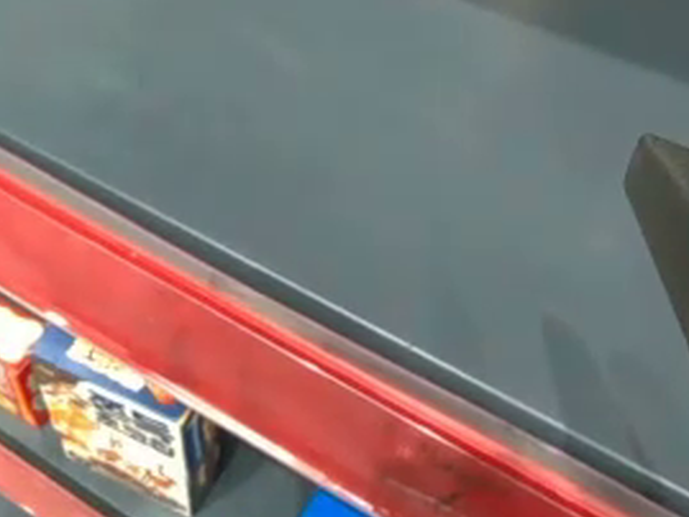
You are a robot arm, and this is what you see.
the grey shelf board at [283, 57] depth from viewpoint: 29 cm
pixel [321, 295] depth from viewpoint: 24 cm
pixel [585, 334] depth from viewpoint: 24 cm
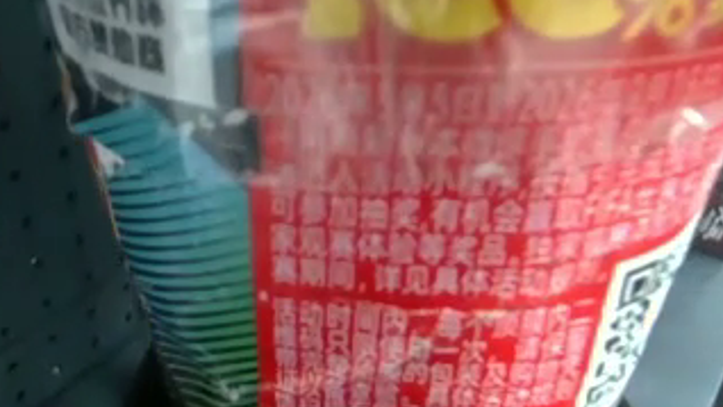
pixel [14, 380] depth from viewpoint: 35 cm
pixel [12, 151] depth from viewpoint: 30 cm
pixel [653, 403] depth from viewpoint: 44 cm
